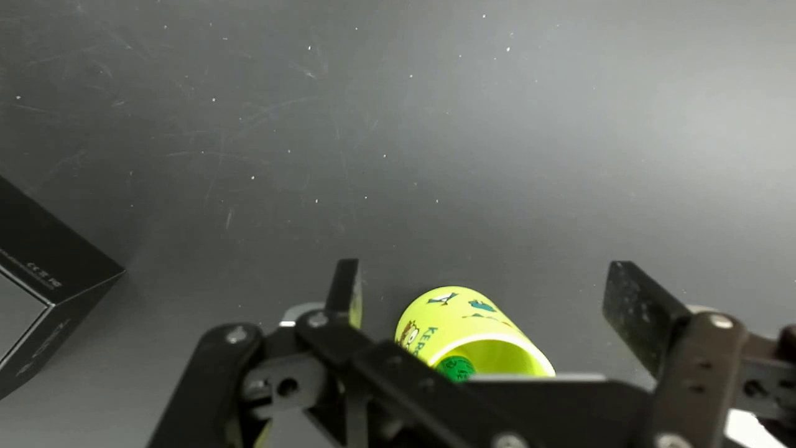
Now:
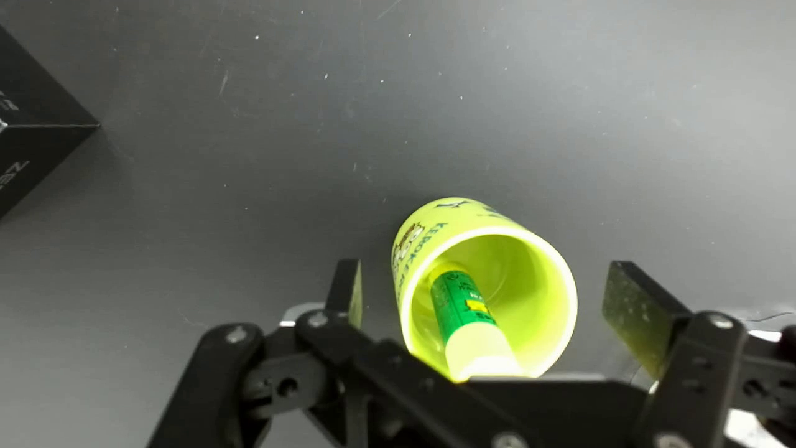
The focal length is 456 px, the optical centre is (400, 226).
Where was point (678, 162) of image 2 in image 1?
[640, 227]
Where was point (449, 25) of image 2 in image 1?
[418, 143]
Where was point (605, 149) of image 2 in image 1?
[572, 225]
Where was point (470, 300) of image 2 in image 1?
hidden
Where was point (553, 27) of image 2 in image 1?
[508, 130]
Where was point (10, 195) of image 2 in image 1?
[54, 345]
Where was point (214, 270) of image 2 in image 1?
hidden
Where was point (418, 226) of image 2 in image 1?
[413, 326]
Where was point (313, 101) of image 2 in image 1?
[308, 223]
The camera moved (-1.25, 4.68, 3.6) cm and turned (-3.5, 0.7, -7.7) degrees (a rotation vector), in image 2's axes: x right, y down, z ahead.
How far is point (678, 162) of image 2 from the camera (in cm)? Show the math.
Match in image 1: (640, 227)
Lens distortion: small
Without the rotation = (640, 227) rotated by (3.5, -0.7, 7.7) degrees = (632, 231)
Parallax in y = 231 - 162 = 69 px
Pixels from centre = 231 - 226 = 5 px
Depth = (focal length × move down - pixels from centre × move ahead) / parallax = (456 × 4.68 - 5 × 3.6) / 69 = (2134.08 - 18) / 69 = 2116.08 / 69 = 30.7 cm
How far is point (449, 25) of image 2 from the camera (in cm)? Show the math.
Match in image 1: (418, 143)
Lens distortion: small
Without the rotation = (418, 143) rotated by (3.5, -0.7, 7.7) degrees = (426, 117)
Parallax in y = 117 - 25 = 92 px
Pixels from centre = 117 - 226 = -109 px
Depth = (focal length × move down - pixels from centre × move ahead) / parallax = (456 × 4.68 - (-109) × 3.6) / 92 = (2134.08 - (-392.4)) / 92 = 2526.48 / 92 = 27.5 cm
